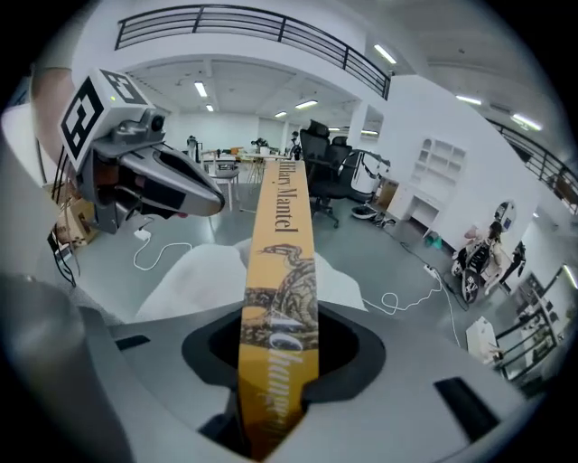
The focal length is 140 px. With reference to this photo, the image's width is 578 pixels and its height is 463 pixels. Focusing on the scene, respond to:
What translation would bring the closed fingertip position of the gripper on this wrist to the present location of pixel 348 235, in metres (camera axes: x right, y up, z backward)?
(0.734, 0.030, -1.402)

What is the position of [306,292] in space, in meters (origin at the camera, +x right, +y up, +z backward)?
(0.013, -0.037, -0.080)

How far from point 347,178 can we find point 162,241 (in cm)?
312.3

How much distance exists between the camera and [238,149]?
20.064ft

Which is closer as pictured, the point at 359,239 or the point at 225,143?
the point at 359,239

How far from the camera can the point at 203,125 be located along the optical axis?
15.924 feet

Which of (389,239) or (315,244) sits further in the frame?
(389,239)

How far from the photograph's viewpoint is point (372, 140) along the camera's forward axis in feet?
15.104

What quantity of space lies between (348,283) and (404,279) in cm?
93.4

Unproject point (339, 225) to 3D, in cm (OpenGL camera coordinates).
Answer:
(67.8, 10.1, -166.7)

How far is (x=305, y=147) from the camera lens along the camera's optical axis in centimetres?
137.8

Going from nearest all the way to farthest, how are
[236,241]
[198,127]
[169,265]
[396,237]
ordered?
[169,265] < [236,241] < [396,237] < [198,127]

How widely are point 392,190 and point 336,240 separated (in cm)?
256.3

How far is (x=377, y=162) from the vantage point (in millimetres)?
2215

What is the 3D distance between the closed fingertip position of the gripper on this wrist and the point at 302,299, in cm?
3.5

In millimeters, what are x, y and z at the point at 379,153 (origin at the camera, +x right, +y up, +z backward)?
(2461, 2104, -2857)

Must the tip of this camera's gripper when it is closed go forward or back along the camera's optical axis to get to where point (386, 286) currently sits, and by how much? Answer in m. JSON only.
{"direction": "forward", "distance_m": 0.849}

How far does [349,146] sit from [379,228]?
1318mm

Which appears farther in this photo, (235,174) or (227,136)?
(227,136)

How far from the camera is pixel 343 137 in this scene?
174.7 cm

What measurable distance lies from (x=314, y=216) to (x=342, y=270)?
880 millimetres

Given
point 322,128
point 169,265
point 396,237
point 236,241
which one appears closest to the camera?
point 169,265

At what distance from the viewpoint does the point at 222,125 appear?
5.219 meters

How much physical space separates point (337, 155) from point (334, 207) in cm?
82.6

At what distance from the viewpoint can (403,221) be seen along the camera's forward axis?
7.774ft

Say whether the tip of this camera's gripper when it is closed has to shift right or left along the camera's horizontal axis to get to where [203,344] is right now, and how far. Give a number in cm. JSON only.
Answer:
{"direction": "left", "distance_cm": 5.1}

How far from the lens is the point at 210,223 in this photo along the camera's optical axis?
129.1 cm
